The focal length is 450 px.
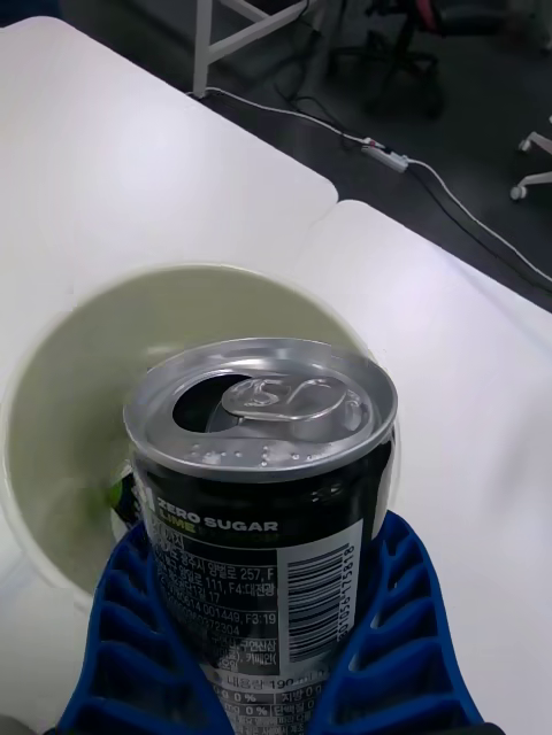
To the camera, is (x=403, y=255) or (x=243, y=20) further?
(x=243, y=20)

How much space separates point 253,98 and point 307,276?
6.355 feet

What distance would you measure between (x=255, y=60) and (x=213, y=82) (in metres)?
0.32

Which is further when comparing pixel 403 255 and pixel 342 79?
pixel 342 79

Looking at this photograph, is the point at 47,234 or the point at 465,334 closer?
the point at 47,234

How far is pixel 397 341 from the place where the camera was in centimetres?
57.2

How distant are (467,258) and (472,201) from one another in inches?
14.56

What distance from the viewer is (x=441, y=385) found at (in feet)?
1.81

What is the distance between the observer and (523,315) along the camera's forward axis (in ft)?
2.09

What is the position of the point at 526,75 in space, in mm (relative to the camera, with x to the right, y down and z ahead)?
(1499, -1758, 2666)

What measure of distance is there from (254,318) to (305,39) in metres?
2.79

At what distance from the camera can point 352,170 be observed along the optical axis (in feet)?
6.58

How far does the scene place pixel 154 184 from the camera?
0.62 m

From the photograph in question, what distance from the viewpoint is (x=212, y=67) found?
2197mm

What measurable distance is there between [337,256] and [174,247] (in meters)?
0.22

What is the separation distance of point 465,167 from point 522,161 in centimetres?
35.6

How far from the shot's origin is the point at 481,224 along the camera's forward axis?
6.470ft

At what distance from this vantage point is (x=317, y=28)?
2.53 meters

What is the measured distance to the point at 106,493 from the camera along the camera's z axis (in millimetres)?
352

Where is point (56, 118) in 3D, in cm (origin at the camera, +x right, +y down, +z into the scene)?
(-31.1, -35.9, 63.9)

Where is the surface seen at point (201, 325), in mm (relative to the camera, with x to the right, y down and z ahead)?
(-50, -31, 315)

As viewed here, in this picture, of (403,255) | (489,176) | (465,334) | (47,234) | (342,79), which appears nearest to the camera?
(47,234)

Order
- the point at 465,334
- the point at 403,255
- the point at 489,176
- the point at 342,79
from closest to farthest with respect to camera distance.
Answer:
the point at 465,334, the point at 403,255, the point at 489,176, the point at 342,79
